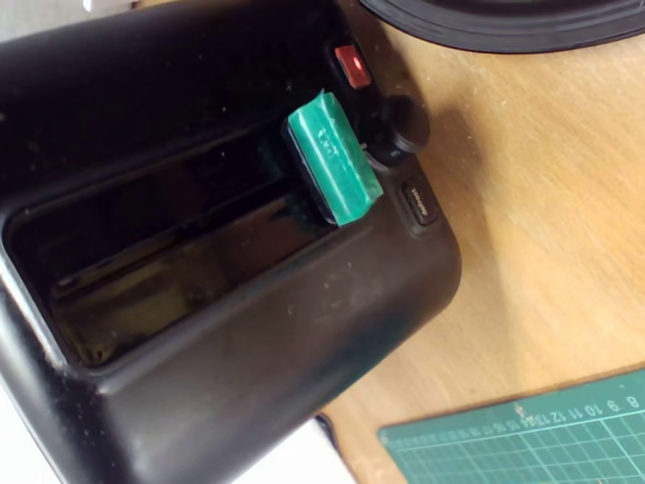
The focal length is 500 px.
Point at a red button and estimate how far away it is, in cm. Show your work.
Pixel: (352, 66)
Endpoints: (343, 46), (364, 87)
Size in pixels = sqrt((364 - 343)^2 + (87 - 46)^2) = 46 px
Actual size ≈ 2.6 cm
Distance from the camera = focal length * actual size / size in pixels = 500 * 2.6 / 46 = 28.3 cm
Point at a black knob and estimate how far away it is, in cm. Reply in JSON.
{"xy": [402, 127], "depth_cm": 26.7}
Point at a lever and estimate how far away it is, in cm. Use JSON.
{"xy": [335, 158], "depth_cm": 23.5}
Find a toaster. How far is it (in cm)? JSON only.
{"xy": [168, 269], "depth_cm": 20.1}
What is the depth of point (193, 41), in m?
0.235
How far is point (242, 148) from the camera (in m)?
0.234
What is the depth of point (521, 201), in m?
0.294
